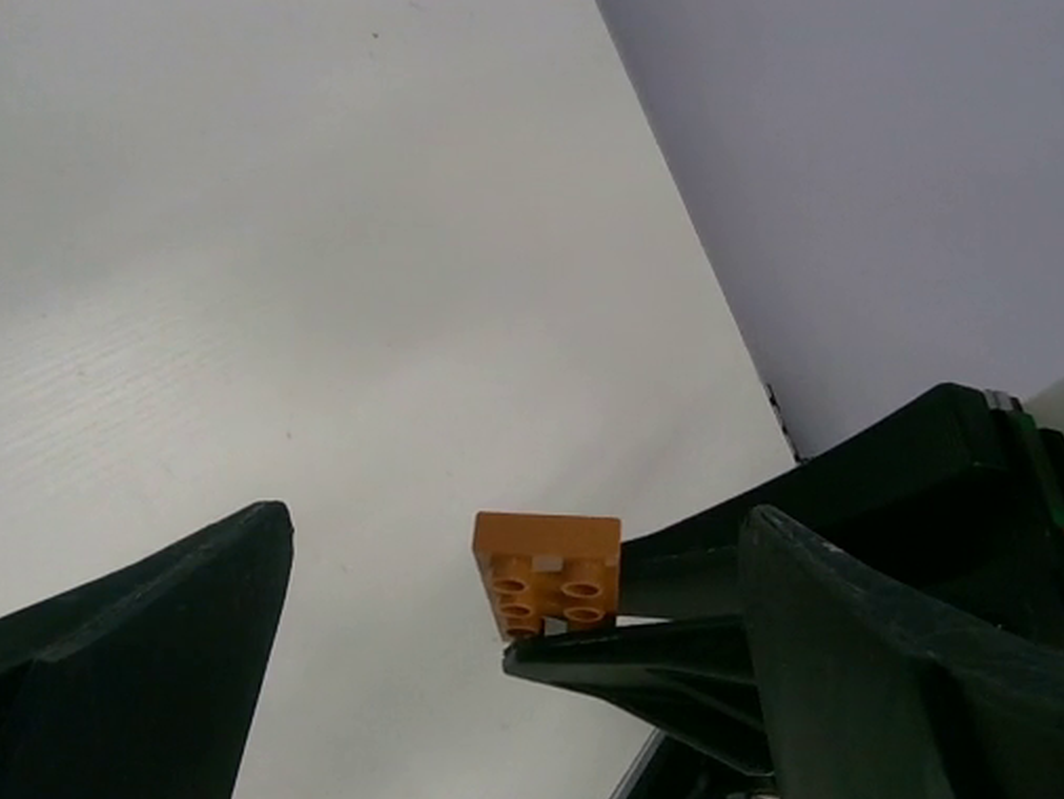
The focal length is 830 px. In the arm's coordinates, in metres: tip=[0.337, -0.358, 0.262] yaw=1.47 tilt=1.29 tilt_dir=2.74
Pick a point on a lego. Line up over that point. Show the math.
Lego: pixel (547, 570)
Where the gripper would land: (80, 588)
Gap right in the picture ≈ 0.028 m
Gap up in the picture ≈ -0.006 m (measured parallel to the ground, though from here the point appears above the landing spot)
Picture right, in the arm's axes = (cos(yaw), sin(yaw)) = (cos(1.47), sin(1.47)) = (0.101, 0.995)
Picture up, in the arm's axes = (-sin(yaw), cos(yaw)) = (-0.995, 0.101)
Move = gap right × picture right + gap up × picture up = 0.028 × (0.101, 0.995) + (-0.006) × (-0.995, 0.101) = (0.009, 0.027) m
Goal = tip + move = (0.337, -0.358) + (0.009, 0.027) = (0.346, -0.331) m
Distance to move = √(0.009² + 0.027²) = 0.028 m
Lined up before the move (within 0.02 m)? 0.028 ≥ 0.02, so no
